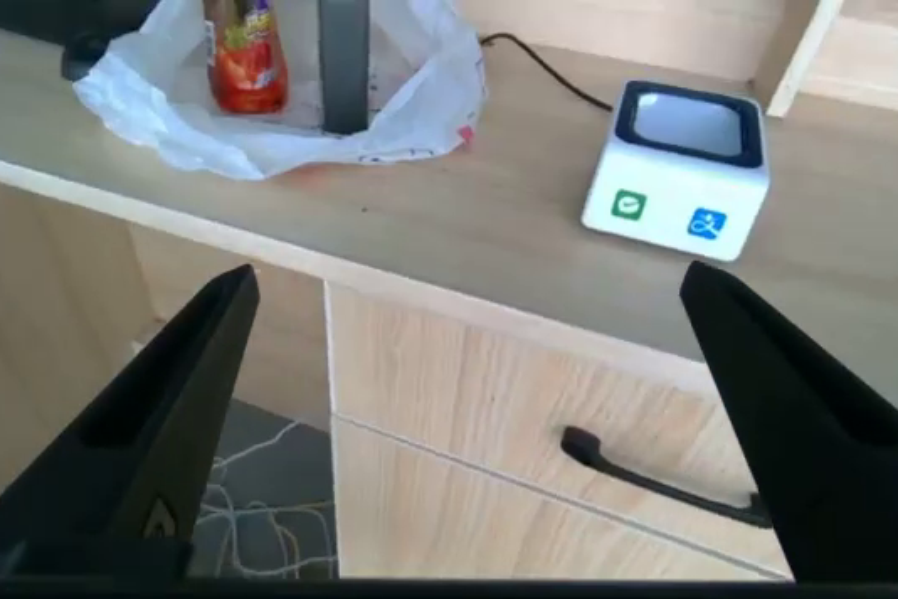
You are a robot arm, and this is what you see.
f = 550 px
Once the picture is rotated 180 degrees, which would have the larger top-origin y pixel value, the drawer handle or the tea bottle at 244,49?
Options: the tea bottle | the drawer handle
the tea bottle

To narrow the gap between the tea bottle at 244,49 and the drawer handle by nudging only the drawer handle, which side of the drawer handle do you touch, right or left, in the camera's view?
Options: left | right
right

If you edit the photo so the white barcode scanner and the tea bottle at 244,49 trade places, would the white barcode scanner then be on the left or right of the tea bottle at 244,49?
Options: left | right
left

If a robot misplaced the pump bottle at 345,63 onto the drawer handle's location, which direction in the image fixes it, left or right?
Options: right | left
left

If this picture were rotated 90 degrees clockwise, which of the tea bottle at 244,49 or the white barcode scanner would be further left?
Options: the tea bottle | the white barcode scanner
the white barcode scanner

